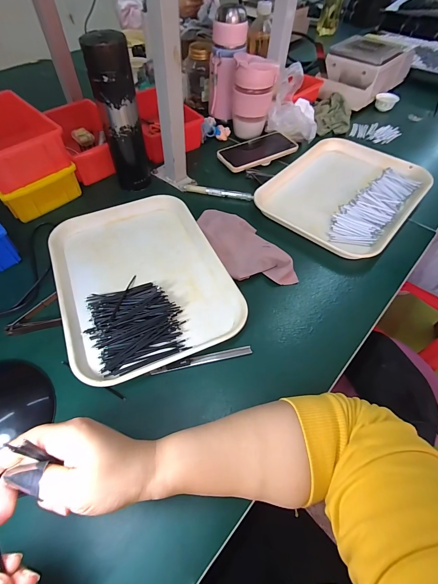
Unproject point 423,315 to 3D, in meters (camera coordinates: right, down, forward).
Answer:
(0.881, 0.103, 1.273)

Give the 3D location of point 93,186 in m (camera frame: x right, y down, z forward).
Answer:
(-0.249, -0.206, 0.545)

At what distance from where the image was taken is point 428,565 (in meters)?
0.15

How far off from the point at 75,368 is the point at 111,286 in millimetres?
133

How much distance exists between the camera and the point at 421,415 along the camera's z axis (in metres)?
0.52

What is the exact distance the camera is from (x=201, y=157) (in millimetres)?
620

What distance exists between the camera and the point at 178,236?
45.6cm

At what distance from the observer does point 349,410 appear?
255mm

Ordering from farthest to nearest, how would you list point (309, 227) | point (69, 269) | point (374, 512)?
1. point (309, 227)
2. point (69, 269)
3. point (374, 512)

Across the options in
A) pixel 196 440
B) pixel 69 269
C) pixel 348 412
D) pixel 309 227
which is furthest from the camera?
pixel 309 227

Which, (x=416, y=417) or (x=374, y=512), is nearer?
(x=374, y=512)

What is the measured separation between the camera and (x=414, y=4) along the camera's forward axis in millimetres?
1096

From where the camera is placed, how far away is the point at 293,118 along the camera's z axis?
62.1 centimetres

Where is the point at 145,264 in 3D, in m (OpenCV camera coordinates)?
(-0.114, -0.042, 0.426)

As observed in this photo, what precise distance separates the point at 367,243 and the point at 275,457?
0.38 m

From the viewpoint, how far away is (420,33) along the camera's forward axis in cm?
108.7

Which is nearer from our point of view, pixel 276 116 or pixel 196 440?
pixel 196 440

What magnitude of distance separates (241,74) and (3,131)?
0.44 meters

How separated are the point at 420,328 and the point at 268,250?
1213 mm

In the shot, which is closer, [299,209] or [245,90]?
[299,209]

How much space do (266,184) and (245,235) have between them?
0.14 m

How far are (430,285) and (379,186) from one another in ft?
1.34

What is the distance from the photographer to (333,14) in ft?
3.83
